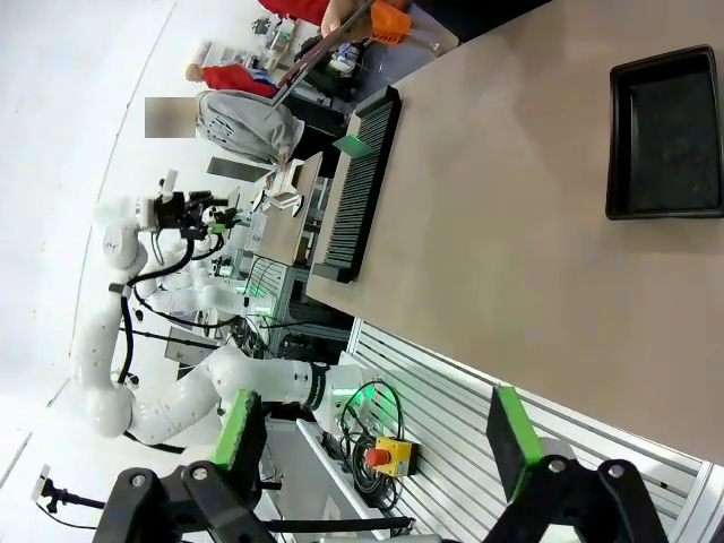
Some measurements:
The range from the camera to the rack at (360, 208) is 923 millimeters.
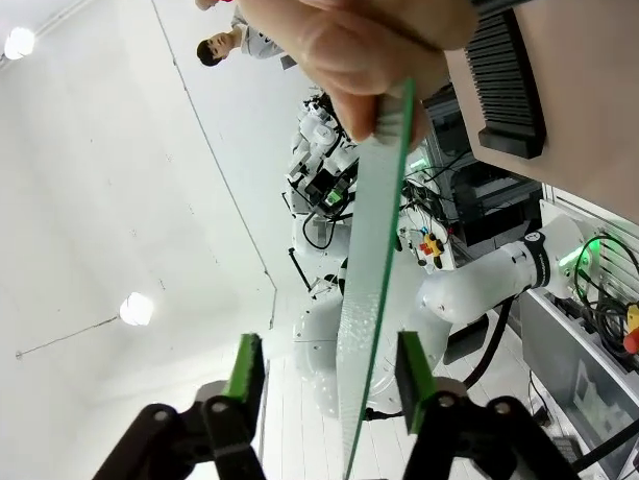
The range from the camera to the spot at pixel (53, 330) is 4340 millimeters.
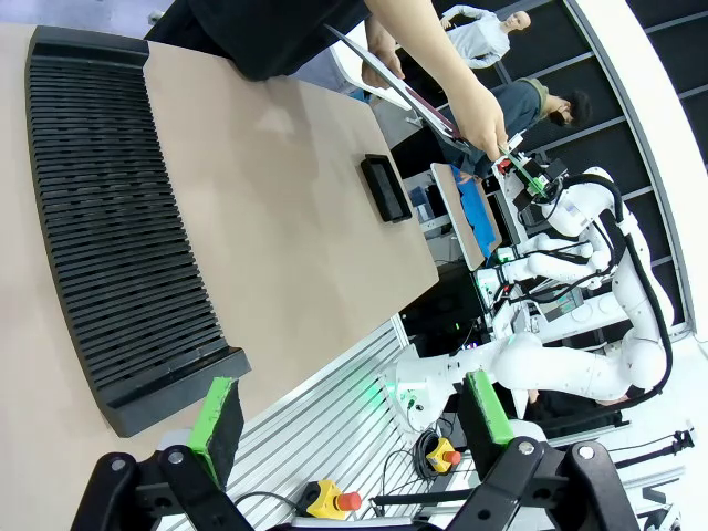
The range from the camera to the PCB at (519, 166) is 715 millimeters.
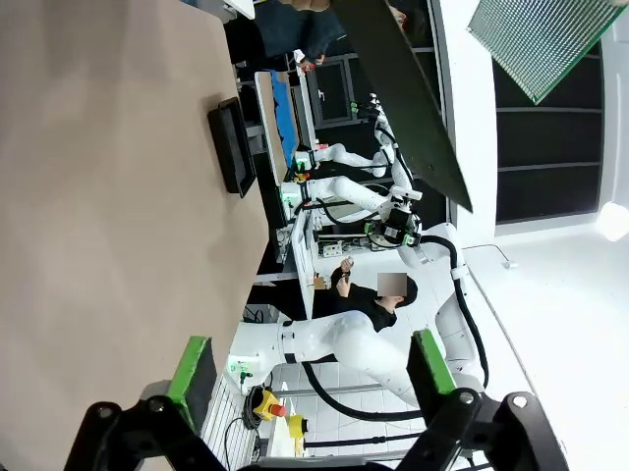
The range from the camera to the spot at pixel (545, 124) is 4007 millimeters.
